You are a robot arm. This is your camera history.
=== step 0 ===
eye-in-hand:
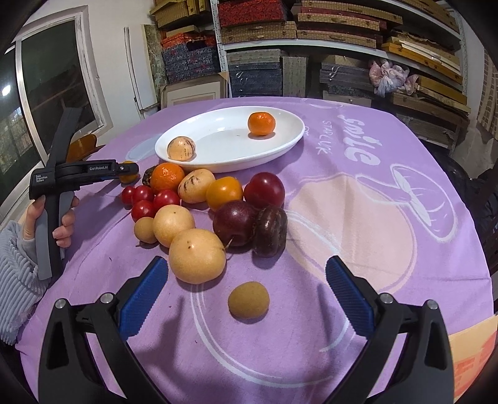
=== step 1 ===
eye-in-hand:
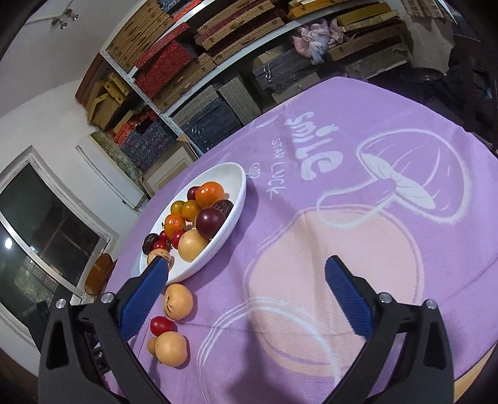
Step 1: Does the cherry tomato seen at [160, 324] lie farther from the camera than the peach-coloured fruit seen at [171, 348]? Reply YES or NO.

YES

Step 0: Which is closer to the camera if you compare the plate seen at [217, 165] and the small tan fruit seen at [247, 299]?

The small tan fruit is in front.

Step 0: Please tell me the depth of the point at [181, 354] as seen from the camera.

About 103 millimeters.

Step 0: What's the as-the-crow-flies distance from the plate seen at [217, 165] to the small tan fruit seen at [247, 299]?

My estimate is 152 millimeters.

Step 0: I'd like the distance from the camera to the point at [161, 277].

It's roughly 98 millimeters from the lens.

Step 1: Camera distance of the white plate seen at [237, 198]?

I'd estimate 239 millimeters.

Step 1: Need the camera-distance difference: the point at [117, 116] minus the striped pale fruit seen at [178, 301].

The gap is 1138 millimeters.

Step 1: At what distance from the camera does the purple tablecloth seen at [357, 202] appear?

Roughly 168 millimeters.

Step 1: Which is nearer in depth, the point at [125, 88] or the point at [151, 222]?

The point at [151, 222] is closer.

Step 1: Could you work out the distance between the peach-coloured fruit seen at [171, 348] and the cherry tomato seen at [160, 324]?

Just about 43 millimeters.

